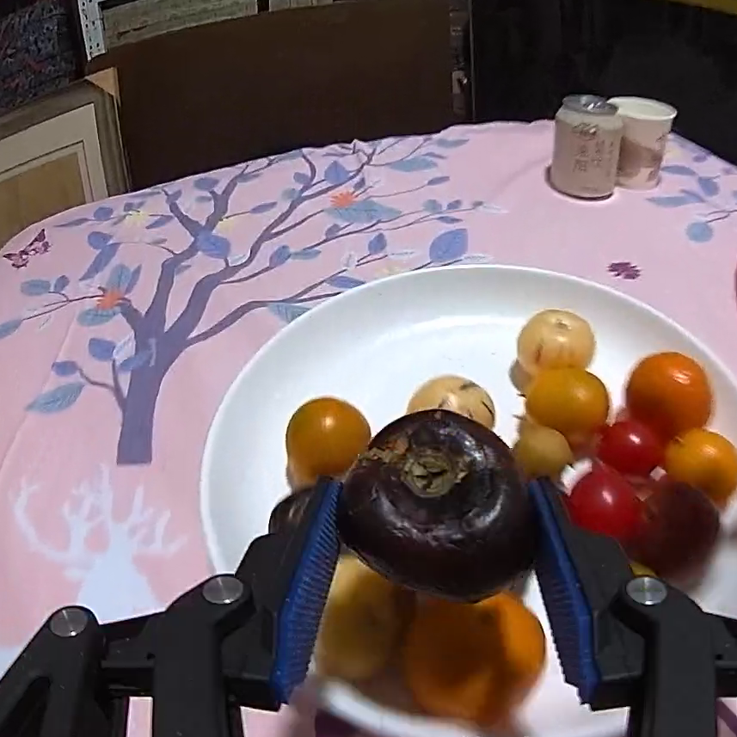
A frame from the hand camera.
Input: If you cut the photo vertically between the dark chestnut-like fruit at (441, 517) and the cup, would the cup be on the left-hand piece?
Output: no
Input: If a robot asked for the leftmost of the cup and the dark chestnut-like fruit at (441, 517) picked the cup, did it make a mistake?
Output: yes
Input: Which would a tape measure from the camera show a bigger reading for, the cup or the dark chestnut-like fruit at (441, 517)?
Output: the cup
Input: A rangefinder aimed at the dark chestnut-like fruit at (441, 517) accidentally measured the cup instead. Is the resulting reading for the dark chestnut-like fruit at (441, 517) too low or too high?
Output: too high
